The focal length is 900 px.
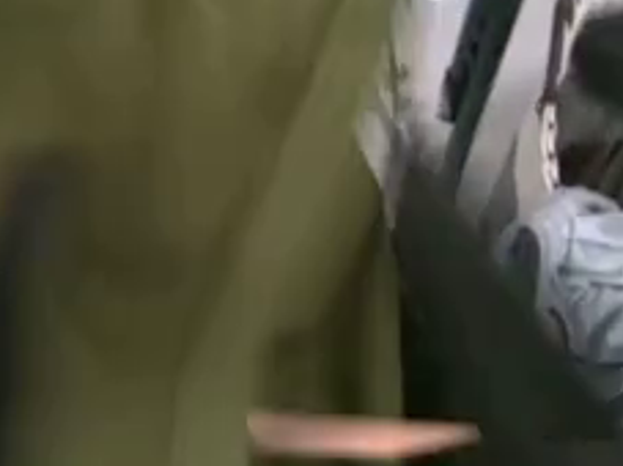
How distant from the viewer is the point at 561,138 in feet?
4.179

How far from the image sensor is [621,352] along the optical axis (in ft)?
2.823

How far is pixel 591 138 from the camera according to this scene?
4.226 feet

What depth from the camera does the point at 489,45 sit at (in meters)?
0.853
